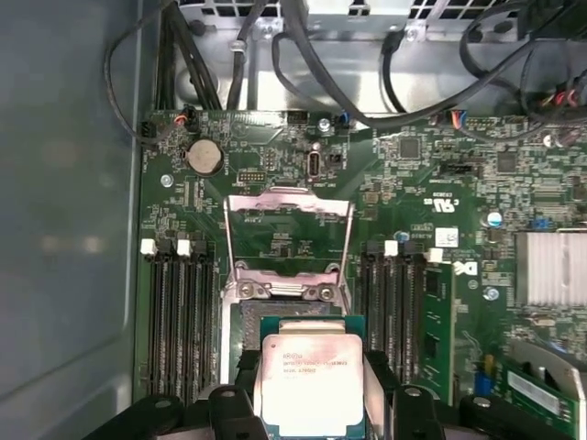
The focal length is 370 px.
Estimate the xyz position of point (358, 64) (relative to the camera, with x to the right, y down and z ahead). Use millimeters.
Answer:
(43, -104, 235)

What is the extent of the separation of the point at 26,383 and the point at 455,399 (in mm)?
211

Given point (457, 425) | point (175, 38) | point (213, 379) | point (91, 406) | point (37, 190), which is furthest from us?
point (175, 38)

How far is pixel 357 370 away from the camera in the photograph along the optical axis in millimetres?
154

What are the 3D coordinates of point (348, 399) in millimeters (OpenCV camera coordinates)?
(24, 75, 154)

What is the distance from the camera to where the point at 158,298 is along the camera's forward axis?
214 millimetres

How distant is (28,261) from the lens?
13.5cm

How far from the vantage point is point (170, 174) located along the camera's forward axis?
0.724 ft

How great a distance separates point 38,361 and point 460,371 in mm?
213

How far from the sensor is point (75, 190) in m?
0.162

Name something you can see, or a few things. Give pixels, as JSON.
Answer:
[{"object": "cpu cover", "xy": [289, 204]}]

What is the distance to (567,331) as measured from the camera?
21.1 centimetres

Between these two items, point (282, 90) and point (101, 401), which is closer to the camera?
point (101, 401)

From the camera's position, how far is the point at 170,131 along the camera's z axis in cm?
20.4

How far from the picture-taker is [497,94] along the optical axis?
0.229 metres

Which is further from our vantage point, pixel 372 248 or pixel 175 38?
pixel 175 38

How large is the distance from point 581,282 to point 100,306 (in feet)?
0.862

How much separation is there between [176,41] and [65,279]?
0.540 feet
